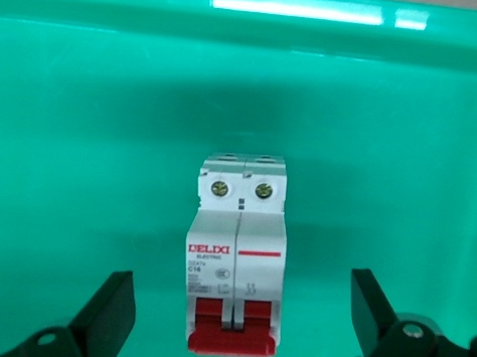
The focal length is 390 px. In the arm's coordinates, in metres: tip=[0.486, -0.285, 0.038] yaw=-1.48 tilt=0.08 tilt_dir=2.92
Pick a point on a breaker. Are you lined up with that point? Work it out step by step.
Breaker: pixel (237, 257)
Spot straight below the gripper: (242, 278)
Error right in the picture: about 0.001 m
Error up in the picture: about 0.019 m
Picture right, in the arm's axes = (cos(yaw), sin(yaw)) = (cos(-1.48), sin(-1.48)) = (0.091, -0.996)
Picture up, in the arm's axes = (-sin(yaw), cos(yaw)) = (0.996, 0.091)
Move = error right * picture right + error up * picture up = 0.001 * (0.091, -0.996) + 0.019 * (0.996, 0.091) = (0.019, 0.001) m
Goal = tip + move = (0.486, -0.285) + (0.019, 0.001) = (0.505, -0.284) m
Length of the move = sqrt(0.019^2 + 0.001^2) = 0.019 m
Lined up (within 0.02 m)? 0.019 < 0.02, so yes
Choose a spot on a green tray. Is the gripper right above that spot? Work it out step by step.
Green tray: pixel (65, 147)
Spot straight below the gripper: (242, 278)
Error right in the picture: about -0.093 m
Error up in the picture: about 0.048 m
Picture right, in the arm's axes = (cos(yaw), sin(yaw)) = (cos(-1.48), sin(-1.48)) = (0.091, -0.996)
Picture up, in the arm's axes = (-sin(yaw), cos(yaw)) = (0.996, 0.091)
Move = error right * picture right + error up * picture up = -0.093 * (0.091, -0.996) + 0.048 * (0.996, 0.091) = (0.039, 0.097) m
Goal = tip + move = (0.486, -0.285) + (0.039, 0.097) = (0.525, -0.188) m
Length of the move = sqrt(0.039^2 + 0.097^2) = 0.105 m
Lined up (within 0.02 m)? 0.105 >= 0.02, so no
